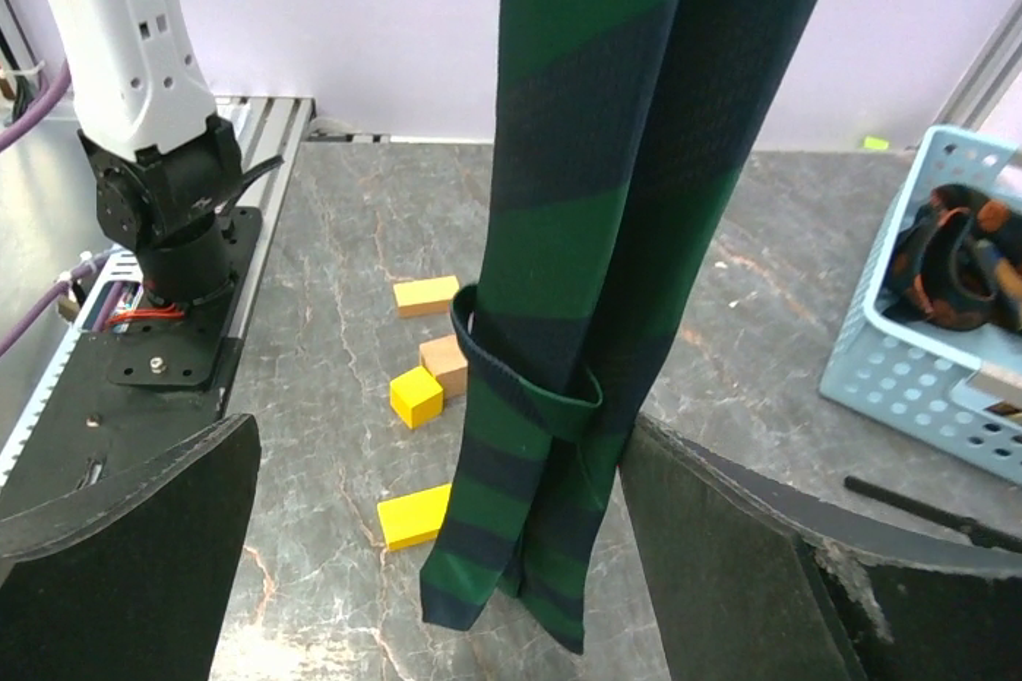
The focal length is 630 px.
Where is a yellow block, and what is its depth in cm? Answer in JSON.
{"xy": [410, 515], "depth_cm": 36.0}
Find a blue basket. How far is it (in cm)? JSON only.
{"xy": [918, 376], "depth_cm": 38.3}
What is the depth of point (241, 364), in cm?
44.7
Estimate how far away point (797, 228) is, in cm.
56.7
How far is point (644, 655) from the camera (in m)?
0.33
